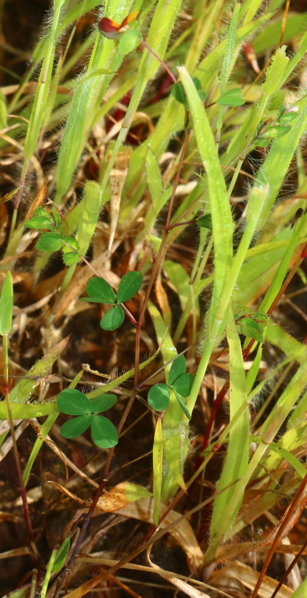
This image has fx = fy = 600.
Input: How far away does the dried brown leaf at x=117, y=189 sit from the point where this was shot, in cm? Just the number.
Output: 22.3
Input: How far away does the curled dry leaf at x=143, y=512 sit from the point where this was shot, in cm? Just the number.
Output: 20.1
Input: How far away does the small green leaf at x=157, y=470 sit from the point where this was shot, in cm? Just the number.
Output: 18.1
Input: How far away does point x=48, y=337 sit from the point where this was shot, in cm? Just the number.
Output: 23.1
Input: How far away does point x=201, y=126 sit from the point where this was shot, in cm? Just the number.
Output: 15.4
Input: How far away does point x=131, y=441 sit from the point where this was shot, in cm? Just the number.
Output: 22.9
